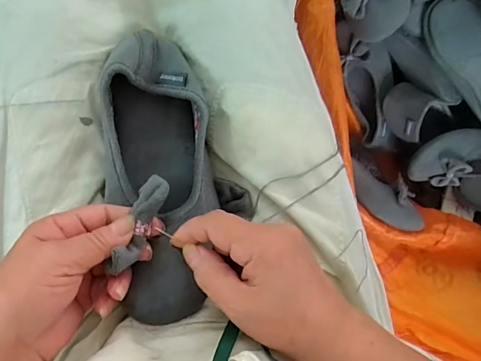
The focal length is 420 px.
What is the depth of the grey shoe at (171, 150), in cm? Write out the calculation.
Opposite edges: (141, 29), (175, 323)
Actual size across the view: about 23.3 cm
Apparent size = sqrt((175 - 141)^2 + (323 - 29)^2) = 296 px
Distance = focal length * actual size / apparent size = 420 * 23.3 / 296 = 33.1 cm
